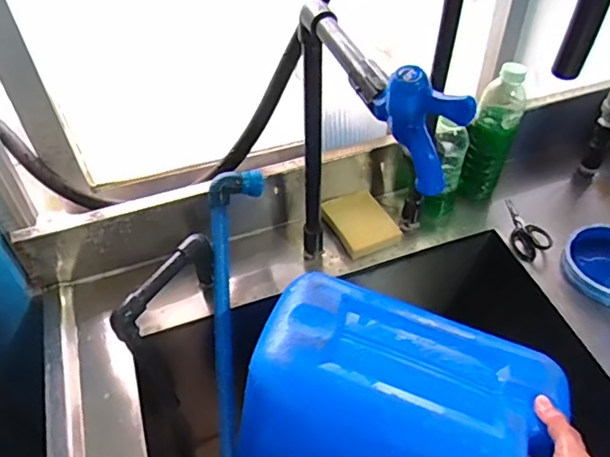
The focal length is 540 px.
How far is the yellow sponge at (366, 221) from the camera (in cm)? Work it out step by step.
Edge pixels: (339, 196), (379, 250)
True size: about 9.7 cm
Size in the image = sqrt((379 - 339)^2 + (250 - 196)^2) = 67 px
Distance = focal length * true size / size in the image = 540 * 9.7 / 67 = 78.2 cm
